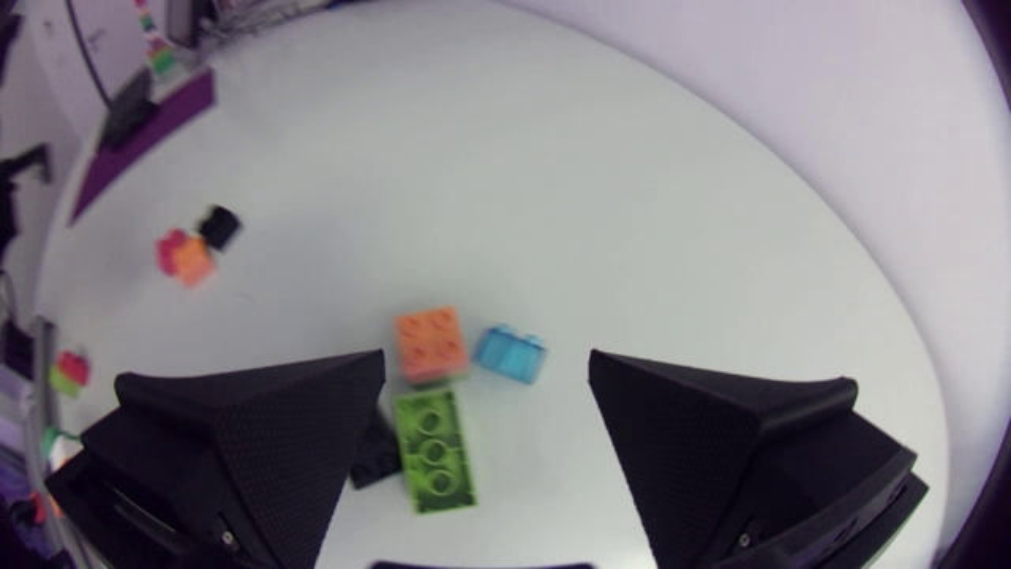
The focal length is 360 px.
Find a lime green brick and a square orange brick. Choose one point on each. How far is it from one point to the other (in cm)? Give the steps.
Lime green brick: pixel (430, 433), depth ≈ 16.3 cm
Square orange brick: pixel (430, 337), depth ≈ 17.3 cm
Gap across the image ≈ 4.8 cm
Depth gap = 17.3 − 16.3 = 1.0 cm
Distance = √(gap across the image² + depth gap²) = √(4.8² + 1.0²) = 4.9 cm
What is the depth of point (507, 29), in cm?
48.1
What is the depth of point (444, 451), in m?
0.160
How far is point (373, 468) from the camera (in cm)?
15.2
